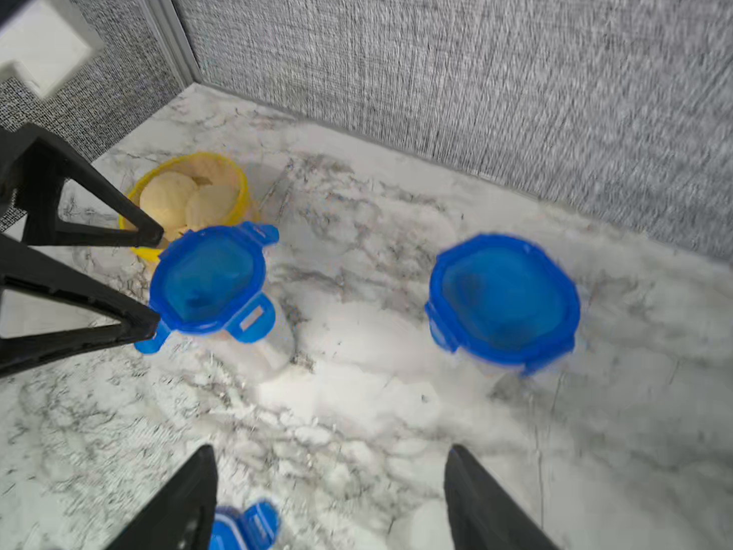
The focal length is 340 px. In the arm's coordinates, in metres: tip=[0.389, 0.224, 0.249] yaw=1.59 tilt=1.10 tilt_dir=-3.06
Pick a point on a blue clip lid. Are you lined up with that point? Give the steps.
Blue clip lid: at (502, 308)
Going straight down, the gripper lands at: (365, 515)
Gap right in the image ~ 0.098 m
Gap up in the image ~ 0.098 m
Image right, in the arm's axes = (cos(yaw), sin(yaw)) = (cos(1.59), sin(1.59)) = (-0.019, 1.000)
Image up, in the arm's axes = (-sin(yaw), cos(yaw)) = (-1.000, -0.019)
Move = gap right * image right + gap up * image up = 0.098 * (-0.019, 1.000) + 0.098 * (-1.000, -0.019) = (-0.100, 0.096) m
Goal = tip + move = (0.389, 0.224) + (-0.100, 0.096) = (0.289, 0.320) m
Length of the move = sqrt((-0.100)**2 + 0.096**2) = 0.139 m
Lined up (within 0.02 m)? 0.139 >= 0.02, so no
